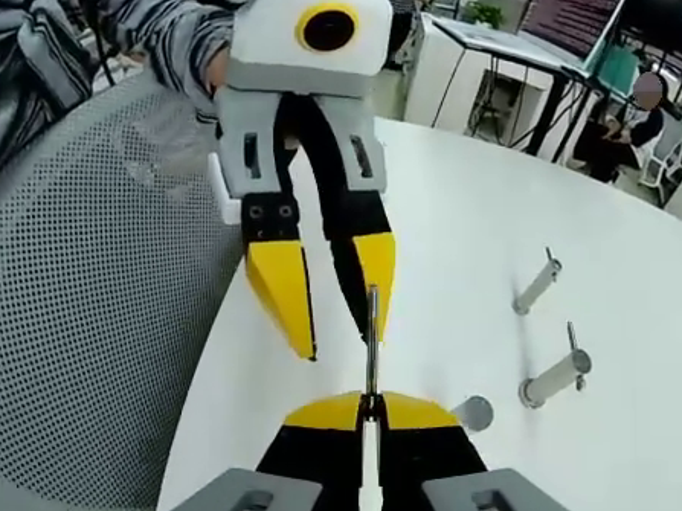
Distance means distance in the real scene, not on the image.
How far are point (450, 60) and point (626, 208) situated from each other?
5.262 ft

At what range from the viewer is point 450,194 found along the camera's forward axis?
364 millimetres

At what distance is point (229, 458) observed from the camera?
0.540 ft

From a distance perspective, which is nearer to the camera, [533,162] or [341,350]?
[341,350]

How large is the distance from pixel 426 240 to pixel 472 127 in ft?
7.06

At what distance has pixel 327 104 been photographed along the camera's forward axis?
0.16 m

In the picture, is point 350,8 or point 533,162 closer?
point 350,8

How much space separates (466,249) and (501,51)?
0.36 metres

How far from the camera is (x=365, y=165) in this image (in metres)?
0.15

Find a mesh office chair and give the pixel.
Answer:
[46,321]

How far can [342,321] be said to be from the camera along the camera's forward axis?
0.793 ft

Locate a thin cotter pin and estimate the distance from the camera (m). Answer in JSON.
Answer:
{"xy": [373, 339], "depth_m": 0.128}

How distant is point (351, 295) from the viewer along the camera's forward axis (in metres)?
0.14

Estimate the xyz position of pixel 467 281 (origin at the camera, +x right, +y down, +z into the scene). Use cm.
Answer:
(11.5, 2.4, 27.8)

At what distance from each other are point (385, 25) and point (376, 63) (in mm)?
23

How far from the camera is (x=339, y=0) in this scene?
0.331 feet

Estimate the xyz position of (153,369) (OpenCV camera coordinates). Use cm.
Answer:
(-14.0, 8.5, 20.0)

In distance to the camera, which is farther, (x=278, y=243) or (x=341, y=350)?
(x=341, y=350)

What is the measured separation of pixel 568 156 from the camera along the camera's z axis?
1.73m
